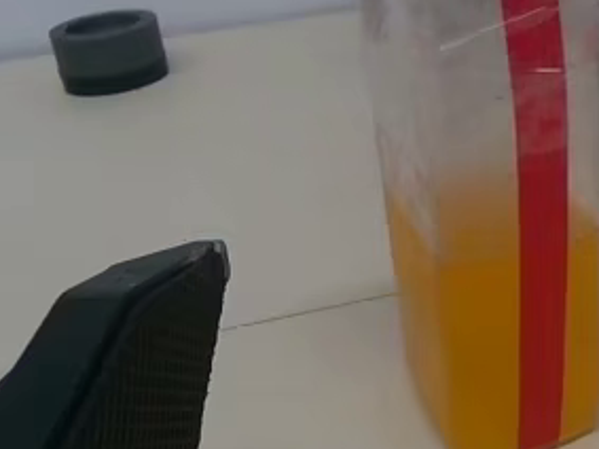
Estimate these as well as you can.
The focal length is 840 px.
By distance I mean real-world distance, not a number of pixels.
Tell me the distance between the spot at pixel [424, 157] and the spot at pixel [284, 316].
about 11.4 cm
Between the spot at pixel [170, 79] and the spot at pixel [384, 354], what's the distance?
about 31.4 cm
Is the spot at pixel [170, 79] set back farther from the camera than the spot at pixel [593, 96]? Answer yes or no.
yes
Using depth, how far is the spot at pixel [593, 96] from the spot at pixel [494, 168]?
about 2.5 cm
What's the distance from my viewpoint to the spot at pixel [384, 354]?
about 24.4 cm
